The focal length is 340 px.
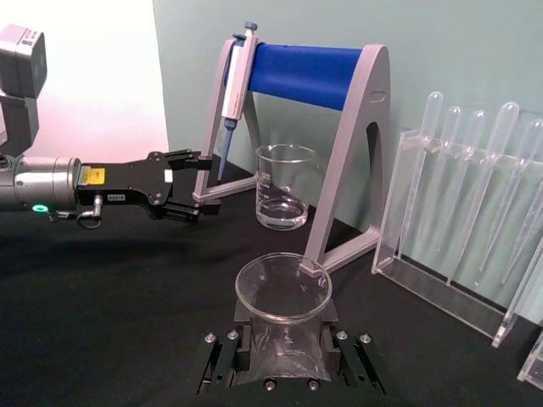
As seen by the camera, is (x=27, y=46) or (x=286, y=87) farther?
(x=286, y=87)

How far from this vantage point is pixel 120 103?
3.191 ft

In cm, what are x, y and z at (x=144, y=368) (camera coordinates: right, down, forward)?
(-11.3, 14.9, 30.0)

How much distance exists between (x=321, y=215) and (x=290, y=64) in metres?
0.20

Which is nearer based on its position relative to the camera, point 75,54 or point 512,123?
point 512,123

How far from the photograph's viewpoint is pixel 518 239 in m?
0.36

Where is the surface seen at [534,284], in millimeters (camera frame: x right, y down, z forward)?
(290, 88, 362)

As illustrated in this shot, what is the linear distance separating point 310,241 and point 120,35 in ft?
2.74

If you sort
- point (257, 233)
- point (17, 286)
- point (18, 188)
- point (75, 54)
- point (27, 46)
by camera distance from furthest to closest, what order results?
point (75, 54) > point (257, 233) > point (17, 286) > point (18, 188) > point (27, 46)

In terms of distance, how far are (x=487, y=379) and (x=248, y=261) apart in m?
0.28

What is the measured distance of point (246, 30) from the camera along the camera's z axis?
1.549 feet

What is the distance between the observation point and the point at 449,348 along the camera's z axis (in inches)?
13.14

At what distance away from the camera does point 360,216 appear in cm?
53.8

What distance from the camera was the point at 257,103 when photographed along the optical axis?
2.186 ft

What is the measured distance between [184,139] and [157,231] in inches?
21.80

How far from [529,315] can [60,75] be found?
1.07 meters

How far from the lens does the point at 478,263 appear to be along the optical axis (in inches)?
15.85

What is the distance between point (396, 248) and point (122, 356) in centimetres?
35.4

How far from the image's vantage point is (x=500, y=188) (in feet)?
1.18

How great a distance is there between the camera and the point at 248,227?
53.3cm

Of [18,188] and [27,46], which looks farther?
[18,188]

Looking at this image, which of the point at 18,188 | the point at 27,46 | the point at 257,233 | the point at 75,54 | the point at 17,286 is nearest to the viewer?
the point at 27,46

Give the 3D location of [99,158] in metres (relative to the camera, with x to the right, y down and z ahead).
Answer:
(-0.512, -0.135, 1.003)
